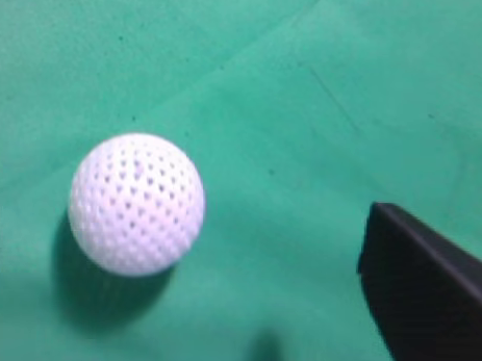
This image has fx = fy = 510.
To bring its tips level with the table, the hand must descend 5.4 cm.
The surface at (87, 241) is 3.7 cm above the table.
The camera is 17.7 cm above the table.
